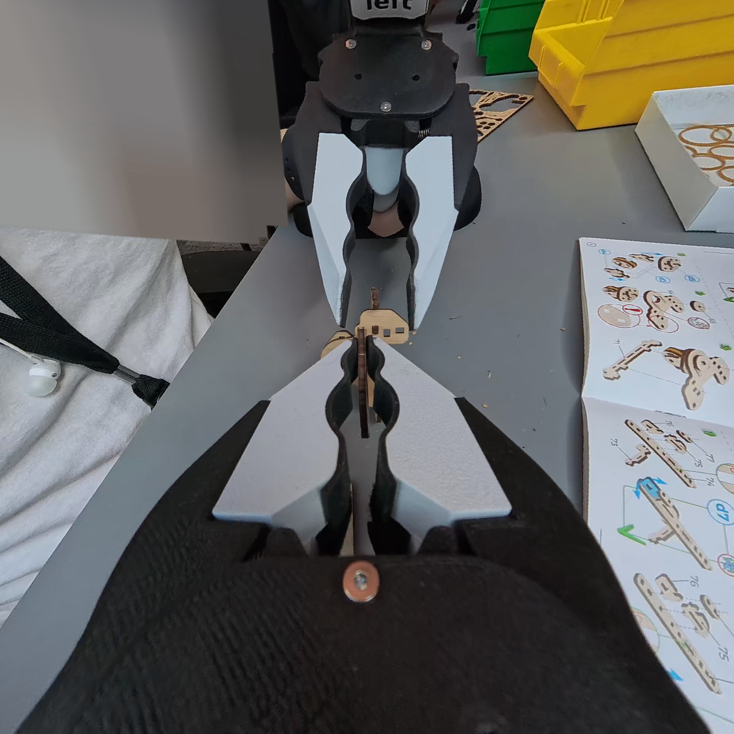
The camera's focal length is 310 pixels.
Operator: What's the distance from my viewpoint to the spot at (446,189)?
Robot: 160 mm
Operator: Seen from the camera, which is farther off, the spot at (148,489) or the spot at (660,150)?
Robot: the spot at (660,150)
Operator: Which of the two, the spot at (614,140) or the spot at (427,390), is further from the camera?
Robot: the spot at (614,140)
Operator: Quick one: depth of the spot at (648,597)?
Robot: 123 mm
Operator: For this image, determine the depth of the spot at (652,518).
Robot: 136 mm
